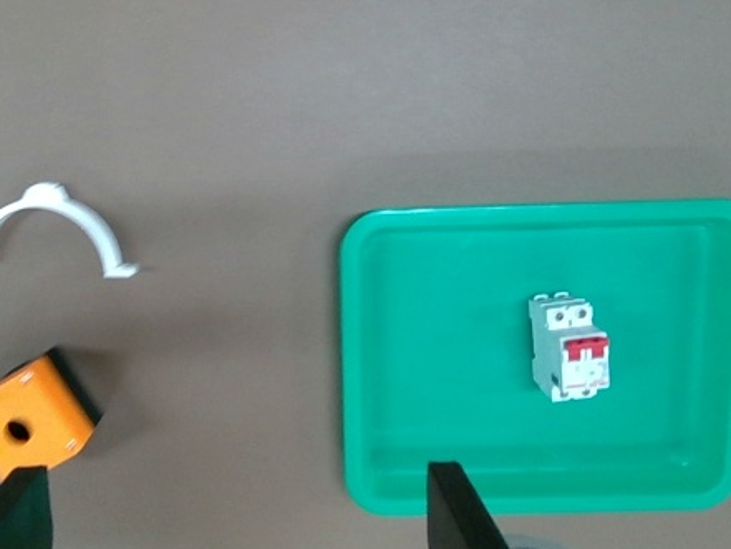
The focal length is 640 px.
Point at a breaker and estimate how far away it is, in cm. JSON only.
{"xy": [569, 364], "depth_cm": 47.9}
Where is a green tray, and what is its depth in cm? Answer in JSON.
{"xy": [436, 281], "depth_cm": 54.0}
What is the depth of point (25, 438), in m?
0.509
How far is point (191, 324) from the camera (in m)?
0.552
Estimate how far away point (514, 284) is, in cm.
53.9
